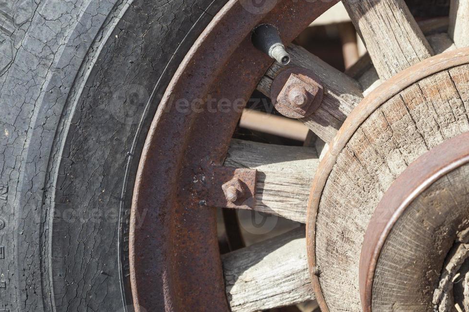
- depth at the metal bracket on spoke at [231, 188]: 66.4 cm
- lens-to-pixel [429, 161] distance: 61.5 cm
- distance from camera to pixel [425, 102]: 63.4 cm
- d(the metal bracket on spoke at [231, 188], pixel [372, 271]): 14.9 cm
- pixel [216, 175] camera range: 66.7 cm
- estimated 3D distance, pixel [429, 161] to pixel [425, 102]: 5.4 cm
